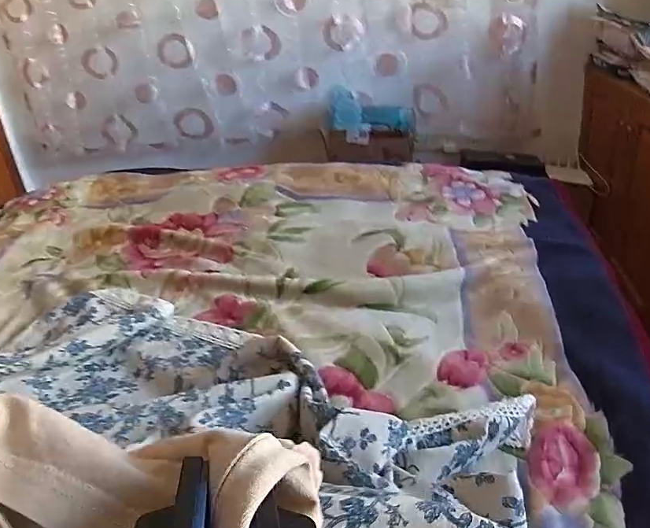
- What is the depth value of the spot at (x=271, y=0)?
a. 733 millimetres
b. 336 millimetres
c. 1595 millimetres
d. 3475 millimetres
- c.
- Which one is closer to the lens, the spot at (x=485, y=309) or the spot at (x=39, y=245), in this image?
a. the spot at (x=39, y=245)
b. the spot at (x=485, y=309)
- b.
- Which is nearer to the camera, would you say: the spot at (x=9, y=83) or the spot at (x=138, y=198)?
a. the spot at (x=138, y=198)
b. the spot at (x=9, y=83)
- a.
- So how far is the spot at (x=485, y=309) from the spot at (x=445, y=130)?
a. 565 millimetres
b. 5109 millimetres
c. 2452 millimetres
d. 1177 millimetres
- d.
- Need to know how much deeper the spot at (x=445, y=130) is than the spot at (x=142, y=418).
a. 772 millimetres
b. 455 millimetres
c. 1310 millimetres
d. 268 millimetres
- c.
- How far apart, point to point, are the spot at (x=138, y=198) and the spot at (x=142, y=418)?
a. 811 millimetres
b. 379 millimetres
c. 554 millimetres
d. 259 millimetres
- a.
- What is the direct line distance between the spot at (x=39, y=245) and the spot at (x=271, y=0)?
a. 1802 millimetres
b. 1179 millimetres
- b.
